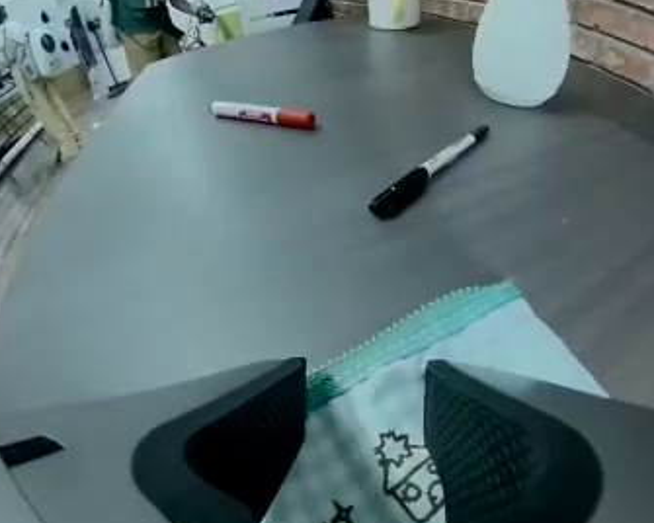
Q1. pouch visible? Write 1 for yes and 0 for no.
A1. 1

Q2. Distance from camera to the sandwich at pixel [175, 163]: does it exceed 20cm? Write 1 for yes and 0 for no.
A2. I can't answer that: there isn't a sandwich in the photo.

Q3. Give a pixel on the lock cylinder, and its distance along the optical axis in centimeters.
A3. I can't tell, because I don't see any lock cylinder.

